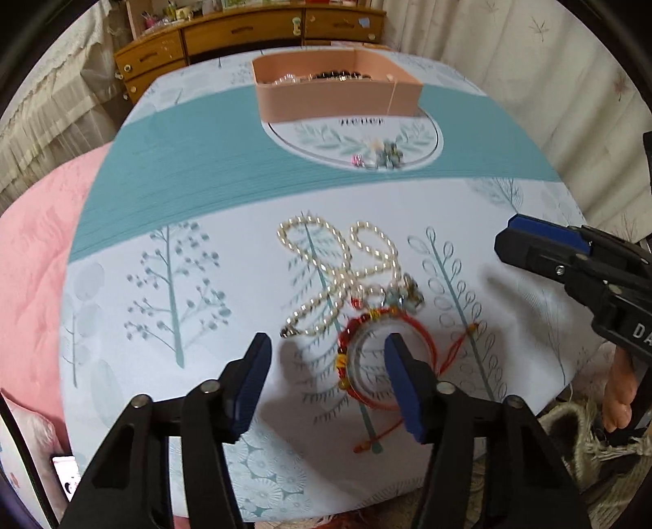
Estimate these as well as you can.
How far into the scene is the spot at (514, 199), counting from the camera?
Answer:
It's about 206 mm away.
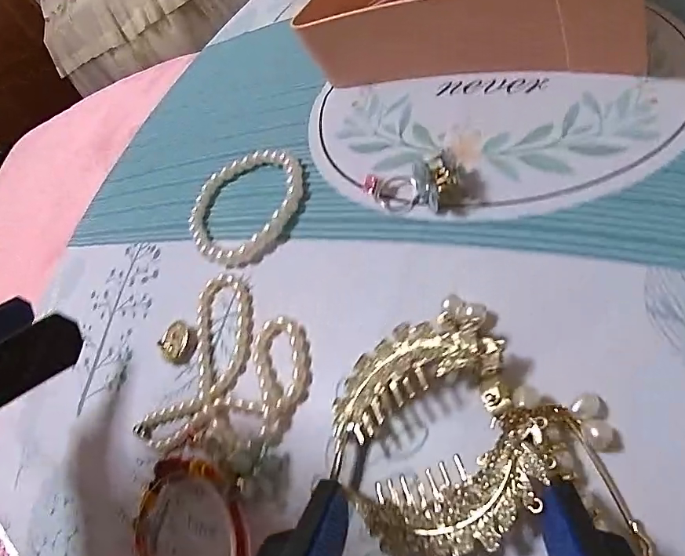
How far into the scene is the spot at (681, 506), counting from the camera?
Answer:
It's about 91 mm away.
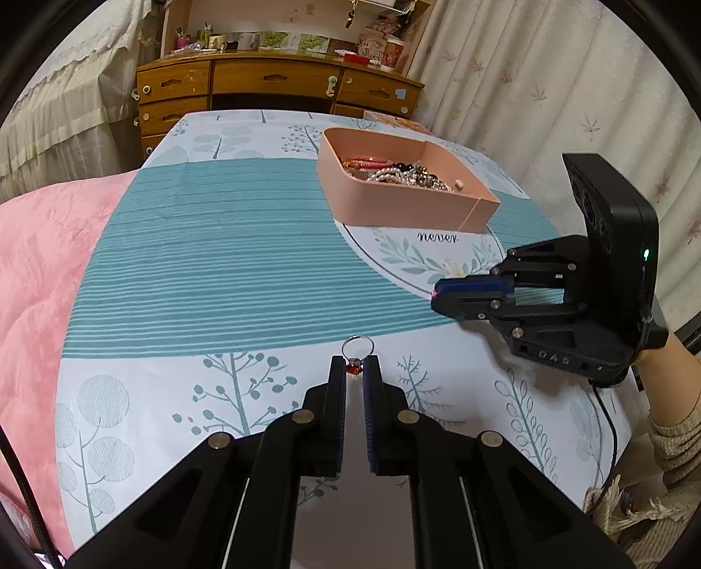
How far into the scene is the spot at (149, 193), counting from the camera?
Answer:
It's about 200 mm away.
